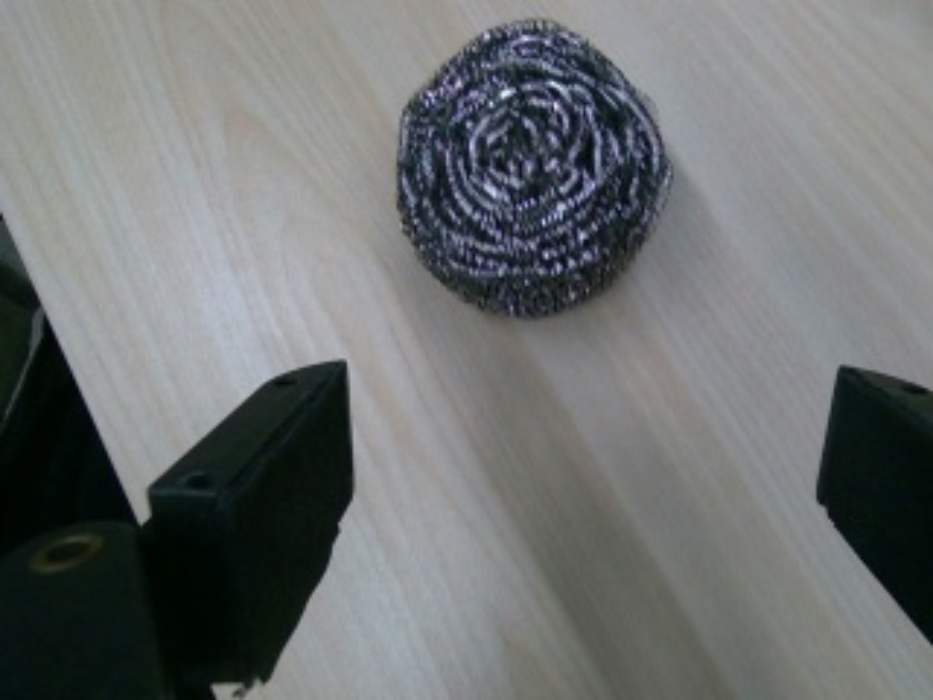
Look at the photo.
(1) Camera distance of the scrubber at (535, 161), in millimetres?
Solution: 124 millimetres
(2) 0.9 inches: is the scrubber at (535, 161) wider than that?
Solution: Yep
